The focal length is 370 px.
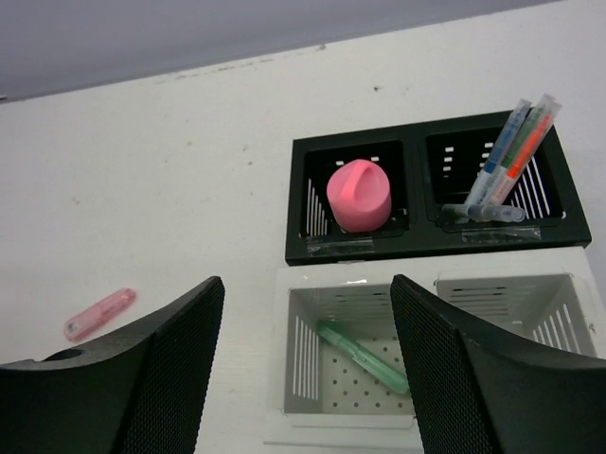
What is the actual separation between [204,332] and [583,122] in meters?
0.448

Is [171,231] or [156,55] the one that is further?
[156,55]

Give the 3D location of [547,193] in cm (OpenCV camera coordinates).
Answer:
(15.6, -2.6, 24.3)

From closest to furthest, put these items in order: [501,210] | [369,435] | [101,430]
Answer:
[101,430] < [369,435] < [501,210]

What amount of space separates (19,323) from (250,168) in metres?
0.340

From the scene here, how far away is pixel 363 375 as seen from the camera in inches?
12.12

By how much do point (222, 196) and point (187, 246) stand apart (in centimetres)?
7.4

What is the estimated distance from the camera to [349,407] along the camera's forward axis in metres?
0.299

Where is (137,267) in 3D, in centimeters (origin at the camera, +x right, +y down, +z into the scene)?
(-20.8, 4.1, 44.6)

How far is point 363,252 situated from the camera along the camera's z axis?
244 mm

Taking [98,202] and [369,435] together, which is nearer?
[369,435]

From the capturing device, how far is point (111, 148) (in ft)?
1.836

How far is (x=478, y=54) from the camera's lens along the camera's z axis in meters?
0.470

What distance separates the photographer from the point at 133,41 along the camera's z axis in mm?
607

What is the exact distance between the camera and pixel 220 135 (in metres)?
0.513

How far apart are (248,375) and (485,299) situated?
0.743ft

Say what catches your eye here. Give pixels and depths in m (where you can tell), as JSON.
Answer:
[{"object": "white organiser", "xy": [426, 285]}, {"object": "black organiser", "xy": [416, 142], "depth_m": 0.271}, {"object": "mint capsule", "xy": [362, 356], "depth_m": 0.307}]

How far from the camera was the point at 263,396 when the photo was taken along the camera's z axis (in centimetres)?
34.3
